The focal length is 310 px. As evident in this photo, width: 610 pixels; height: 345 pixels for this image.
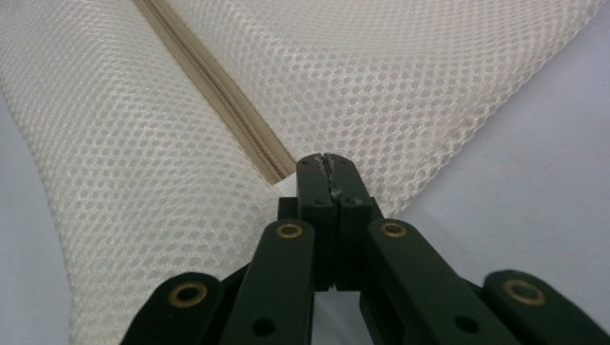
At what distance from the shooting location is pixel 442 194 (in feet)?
0.35

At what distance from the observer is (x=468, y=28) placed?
0.426 ft

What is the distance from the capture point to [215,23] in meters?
0.15

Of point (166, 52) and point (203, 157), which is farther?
point (166, 52)

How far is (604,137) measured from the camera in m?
0.11

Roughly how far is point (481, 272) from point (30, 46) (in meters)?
0.24

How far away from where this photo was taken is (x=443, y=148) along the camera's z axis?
0.10 meters

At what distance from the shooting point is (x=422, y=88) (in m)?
0.11

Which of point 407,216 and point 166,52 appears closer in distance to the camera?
point 407,216

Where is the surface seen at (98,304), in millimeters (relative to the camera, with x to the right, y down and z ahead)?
(-58, 37, 88)

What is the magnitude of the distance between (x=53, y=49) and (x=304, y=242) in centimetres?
17.6

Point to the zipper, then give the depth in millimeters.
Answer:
[209, 79], 141 millimeters

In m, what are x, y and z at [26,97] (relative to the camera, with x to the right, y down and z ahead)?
(-0.128, -0.035, 0.143)

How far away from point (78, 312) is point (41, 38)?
0.518 feet

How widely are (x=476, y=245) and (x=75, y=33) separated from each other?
209 mm

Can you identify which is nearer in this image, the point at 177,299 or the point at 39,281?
the point at 177,299

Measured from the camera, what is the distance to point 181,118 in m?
0.12

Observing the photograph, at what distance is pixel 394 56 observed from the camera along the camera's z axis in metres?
0.12
